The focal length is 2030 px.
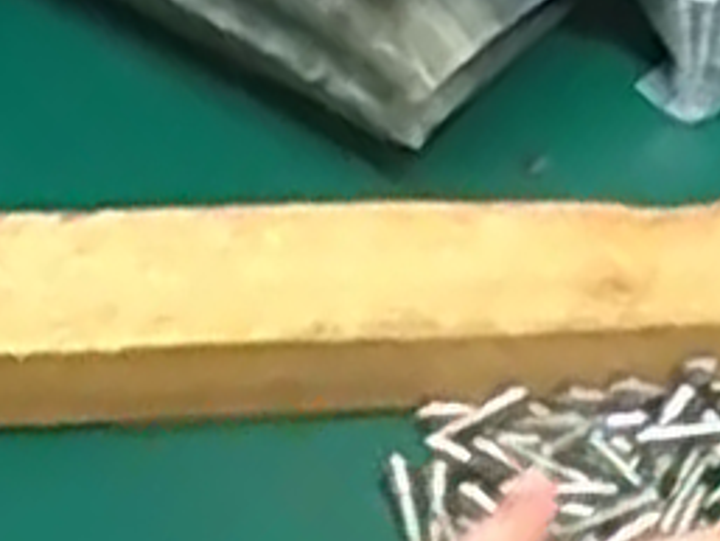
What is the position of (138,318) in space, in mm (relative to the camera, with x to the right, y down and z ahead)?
(-45, 10, 421)

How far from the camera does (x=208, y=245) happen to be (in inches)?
17.20

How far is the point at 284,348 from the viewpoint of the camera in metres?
0.42

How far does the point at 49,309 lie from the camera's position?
425 millimetres

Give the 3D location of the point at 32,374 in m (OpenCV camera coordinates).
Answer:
(-0.067, 0.021, 0.422)

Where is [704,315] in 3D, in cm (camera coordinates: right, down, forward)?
(7.5, 1.0, 43.5)

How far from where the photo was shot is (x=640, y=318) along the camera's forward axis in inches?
17.06

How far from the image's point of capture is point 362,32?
0.46 metres

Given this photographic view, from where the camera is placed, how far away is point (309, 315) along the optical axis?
1.401 feet

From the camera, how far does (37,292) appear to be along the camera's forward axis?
0.43 meters

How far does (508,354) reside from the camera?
1.420 feet

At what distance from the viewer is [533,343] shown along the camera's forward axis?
0.43 metres
